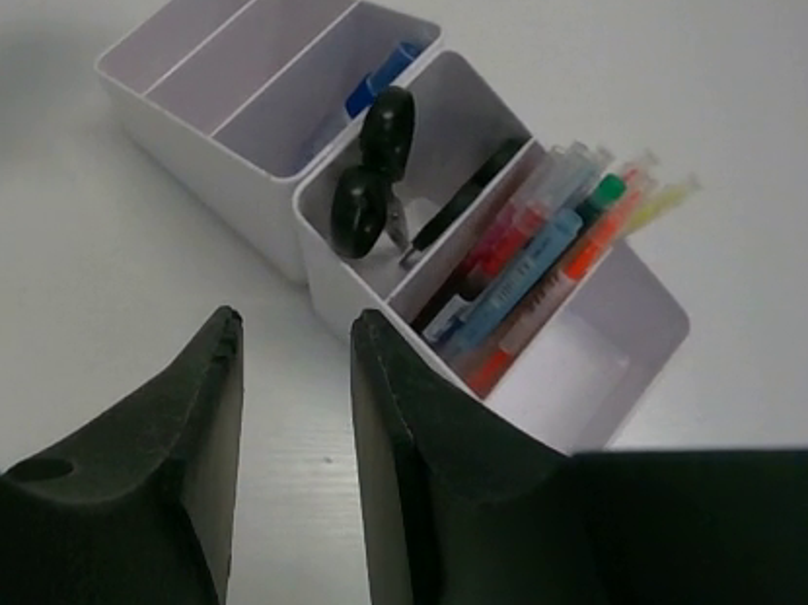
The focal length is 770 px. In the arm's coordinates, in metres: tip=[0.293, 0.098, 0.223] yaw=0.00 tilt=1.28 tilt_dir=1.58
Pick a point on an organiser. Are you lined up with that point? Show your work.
Organiser: at (224, 82)
Where the gripper would land if lowered vertically: (326, 467)
Offset right in the picture ≈ -0.045 m
Offset up in the picture ≈ 0.177 m
Picture right, in the arm's axes = (cos(yaw), sin(yaw)) = (cos(0.00), sin(0.00)) = (1.000, 0.000)
Picture up, in the arm's axes = (-sin(yaw), cos(yaw)) = (0.000, 1.000)
Move = offset right × picture right + offset up × picture up = -0.045 × (1.000, 0.000) + 0.177 × (0.000, 1.000) = (-0.045, 0.177) m
Target = tip + move = (0.293, 0.098) + (-0.045, 0.177) = (0.248, 0.275) m
Length of the move = √((-0.045)² + 0.177²) = 0.183 m
Lined up (within 0.02 m)? 0.183 ≥ 0.02, so no
